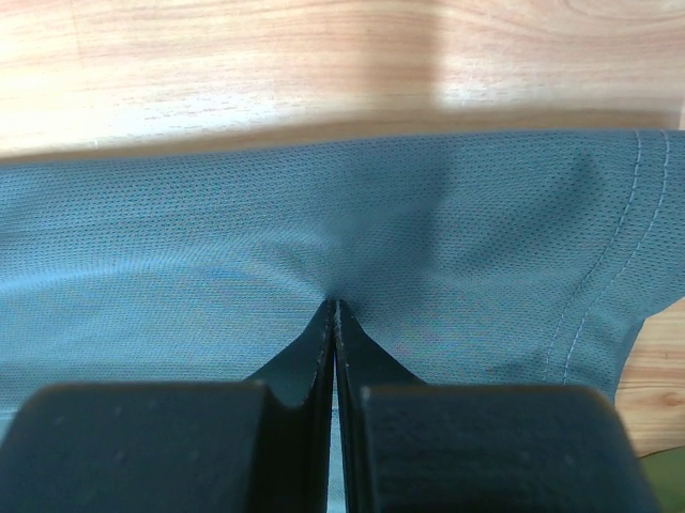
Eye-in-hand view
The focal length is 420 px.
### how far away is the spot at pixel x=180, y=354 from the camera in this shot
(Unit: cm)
17.1

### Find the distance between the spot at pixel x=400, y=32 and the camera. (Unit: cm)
10.4

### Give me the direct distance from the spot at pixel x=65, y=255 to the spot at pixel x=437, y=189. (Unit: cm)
12.6

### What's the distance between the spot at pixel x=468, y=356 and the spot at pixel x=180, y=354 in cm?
11.5

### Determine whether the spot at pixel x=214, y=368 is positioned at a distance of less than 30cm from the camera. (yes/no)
Yes

